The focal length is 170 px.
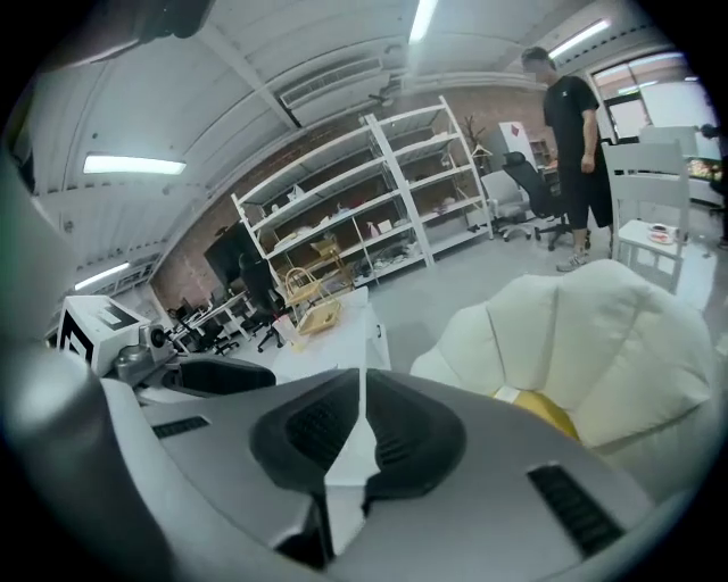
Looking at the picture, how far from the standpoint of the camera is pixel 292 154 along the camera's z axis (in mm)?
2264

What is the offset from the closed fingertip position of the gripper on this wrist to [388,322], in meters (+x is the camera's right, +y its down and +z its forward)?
(0.253, 0.271, 1.595)

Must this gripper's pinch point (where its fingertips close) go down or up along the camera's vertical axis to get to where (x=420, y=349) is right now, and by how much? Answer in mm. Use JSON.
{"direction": "down", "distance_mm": 398}

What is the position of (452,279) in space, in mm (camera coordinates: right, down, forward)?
(1002, -126, 1827)

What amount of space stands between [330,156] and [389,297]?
7.040 feet

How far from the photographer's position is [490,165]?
6.880 feet

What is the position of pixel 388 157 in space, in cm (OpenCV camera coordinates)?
(29.8, -162.3, 178.4)

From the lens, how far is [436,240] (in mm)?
2642

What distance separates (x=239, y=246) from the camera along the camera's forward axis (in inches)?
102.77

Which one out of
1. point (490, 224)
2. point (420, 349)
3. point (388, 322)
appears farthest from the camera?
point (490, 224)

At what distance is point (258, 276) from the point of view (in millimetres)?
2072

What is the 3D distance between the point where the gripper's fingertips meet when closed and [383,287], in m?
2.31

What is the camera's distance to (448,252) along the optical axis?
7.907 feet

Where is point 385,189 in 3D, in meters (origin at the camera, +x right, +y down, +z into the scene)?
(0.317, -1.524, 2.365)

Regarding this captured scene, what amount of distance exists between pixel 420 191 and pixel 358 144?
116.5 cm

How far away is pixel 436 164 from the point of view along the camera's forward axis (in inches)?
85.42

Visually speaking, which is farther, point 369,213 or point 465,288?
point 369,213

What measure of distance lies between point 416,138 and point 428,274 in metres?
2.06

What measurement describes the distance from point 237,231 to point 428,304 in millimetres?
3181

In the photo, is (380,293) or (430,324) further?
(380,293)

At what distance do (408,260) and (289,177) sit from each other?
2124 millimetres

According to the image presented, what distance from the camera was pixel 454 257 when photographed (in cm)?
222.2

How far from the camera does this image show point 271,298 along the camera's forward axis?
219.1 centimetres

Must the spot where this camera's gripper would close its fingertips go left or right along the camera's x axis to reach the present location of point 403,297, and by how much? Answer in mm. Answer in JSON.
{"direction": "right", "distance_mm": 464}

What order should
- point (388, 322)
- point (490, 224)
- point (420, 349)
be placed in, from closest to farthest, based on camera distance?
point (420, 349), point (388, 322), point (490, 224)

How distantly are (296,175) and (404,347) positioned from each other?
2665 millimetres

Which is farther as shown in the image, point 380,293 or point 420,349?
point 380,293
